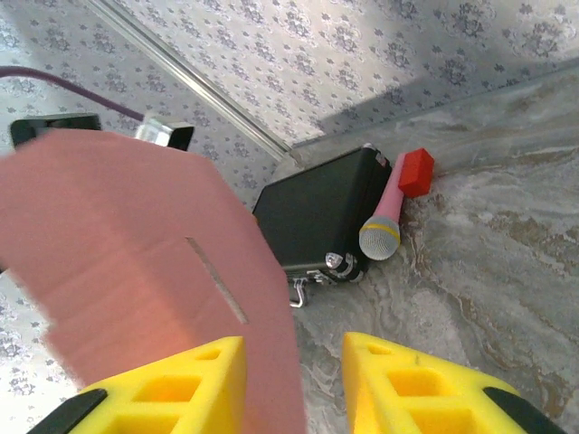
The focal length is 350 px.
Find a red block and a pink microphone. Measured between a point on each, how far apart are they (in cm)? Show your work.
Red block: at (414, 181), depth: about 46.0 cm
Pink microphone: at (381, 231), depth: about 43.5 cm
Difference in the image plane: about 8.1 cm
Depth difference = 46.0 - 43.5 = 2.5 cm
Total distance = sqrt(difference in the image plane^2 + depth difference^2) = sqrt(8.1^2 + 2.5^2) = 8.5 cm
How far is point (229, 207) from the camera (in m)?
0.248
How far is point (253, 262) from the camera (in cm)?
21.5
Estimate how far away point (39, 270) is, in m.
0.090
